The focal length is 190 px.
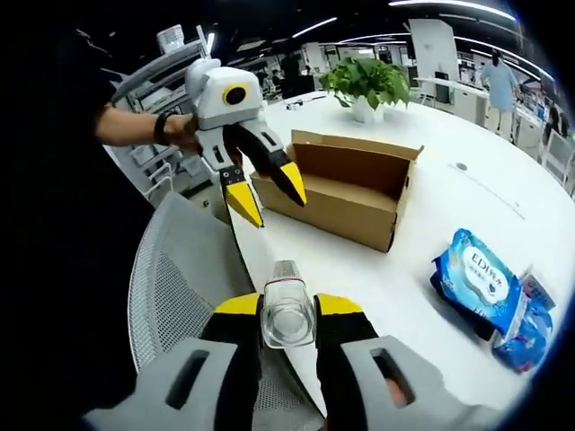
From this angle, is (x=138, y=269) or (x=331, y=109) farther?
(x=331, y=109)

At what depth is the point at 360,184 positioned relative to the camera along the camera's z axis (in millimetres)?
403

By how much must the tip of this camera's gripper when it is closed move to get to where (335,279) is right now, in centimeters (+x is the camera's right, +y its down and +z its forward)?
(6.0, 4.6, 13.9)

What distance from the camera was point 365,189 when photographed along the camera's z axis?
38.7 cm

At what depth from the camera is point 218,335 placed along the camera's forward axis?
0.063 meters

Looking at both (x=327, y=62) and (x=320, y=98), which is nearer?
(x=320, y=98)

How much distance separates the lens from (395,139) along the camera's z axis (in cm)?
52.6

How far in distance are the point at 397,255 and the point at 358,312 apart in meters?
0.232

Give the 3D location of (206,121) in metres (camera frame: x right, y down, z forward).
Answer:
(-0.089, -0.099, 0.175)

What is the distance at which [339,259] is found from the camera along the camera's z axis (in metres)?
0.290

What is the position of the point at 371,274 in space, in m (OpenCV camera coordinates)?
(0.125, 0.093, 0.254)

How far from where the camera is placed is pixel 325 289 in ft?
0.849

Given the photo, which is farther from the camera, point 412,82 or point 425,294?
point 412,82

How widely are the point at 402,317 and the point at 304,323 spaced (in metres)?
0.202

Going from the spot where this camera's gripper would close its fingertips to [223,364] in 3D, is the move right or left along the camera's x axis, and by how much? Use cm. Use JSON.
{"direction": "left", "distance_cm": 3.3}

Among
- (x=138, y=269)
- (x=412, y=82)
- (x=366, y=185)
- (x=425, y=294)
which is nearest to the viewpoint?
(x=138, y=269)

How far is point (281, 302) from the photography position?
9.1 cm

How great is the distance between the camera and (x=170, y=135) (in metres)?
0.225

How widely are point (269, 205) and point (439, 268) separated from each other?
347mm

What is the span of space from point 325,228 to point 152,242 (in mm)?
290

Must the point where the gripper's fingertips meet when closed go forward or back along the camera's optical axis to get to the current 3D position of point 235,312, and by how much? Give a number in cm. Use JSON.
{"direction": "back", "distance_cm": 4.6}

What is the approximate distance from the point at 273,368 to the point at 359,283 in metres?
0.174

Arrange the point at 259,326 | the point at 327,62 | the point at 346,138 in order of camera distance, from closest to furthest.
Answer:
1. the point at 259,326
2. the point at 346,138
3. the point at 327,62

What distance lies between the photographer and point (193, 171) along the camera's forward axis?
2239mm

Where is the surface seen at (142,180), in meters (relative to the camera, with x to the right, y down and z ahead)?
(-1.655, -0.357, 1.661)

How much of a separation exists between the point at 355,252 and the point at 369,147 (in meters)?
0.329

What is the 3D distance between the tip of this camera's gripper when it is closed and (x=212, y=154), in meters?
0.156
